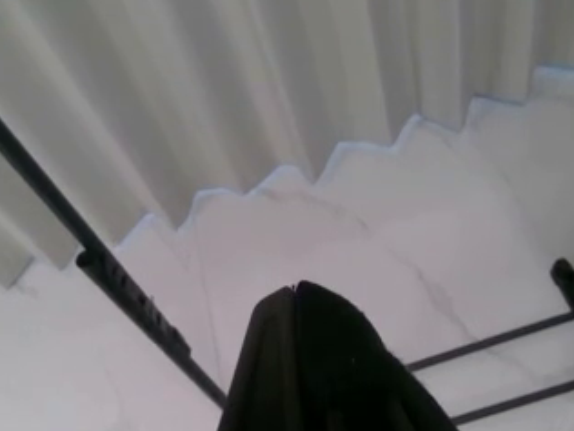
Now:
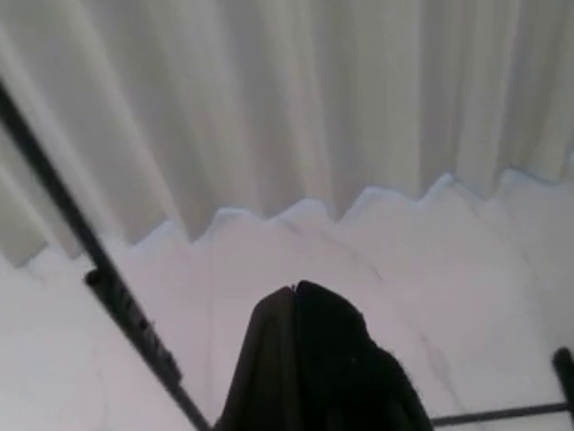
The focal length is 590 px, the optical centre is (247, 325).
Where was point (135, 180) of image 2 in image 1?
[108, 177]
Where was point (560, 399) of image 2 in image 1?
[565, 309]
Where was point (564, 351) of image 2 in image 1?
[561, 262]
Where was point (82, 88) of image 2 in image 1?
[38, 92]
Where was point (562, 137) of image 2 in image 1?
[521, 53]
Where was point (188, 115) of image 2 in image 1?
[148, 101]
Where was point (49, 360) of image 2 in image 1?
[58, 370]
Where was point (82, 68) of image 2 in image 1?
[35, 72]
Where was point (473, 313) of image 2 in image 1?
[465, 244]
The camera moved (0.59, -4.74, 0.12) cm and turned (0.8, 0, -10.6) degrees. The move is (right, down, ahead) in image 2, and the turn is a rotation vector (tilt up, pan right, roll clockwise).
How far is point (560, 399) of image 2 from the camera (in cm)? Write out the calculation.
In image 1: (565, 309)
Lens distortion: small
With the camera's turn undone = (565, 309) rotated by (-0.8, 0, 10.6) degrees = (562, 376)
Shift in y = 376 - 399 = -23 px
Pixels from centre = 376 - 325 = 51 px
Depth = (focal length * move down - pixels from centre * move ahead) / shift = (590 * (-4.74) - 51 * 0.12) / (-23) = (-2796.6 - 6.12) / (-23) = -2802.72 / (-23) = 121.9 cm
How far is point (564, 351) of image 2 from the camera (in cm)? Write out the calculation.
In image 1: (561, 262)
Lens distortion: small
With the camera's turn undone = (561, 262) rotated by (-0.8, 0, 10.6) degrees = (566, 329)
Shift in y = 329 - 351 = -22 px
Pixels from centre = 329 - 325 = 4 px
Depth = (focal length * move down - pixels from centre * move ahead) / shift = (590 * (-4.74) - 4 * 0.12) / (-22) = (-2796.6 - 0.48) / (-22) = -2797.08 / (-22) = 127.1 cm
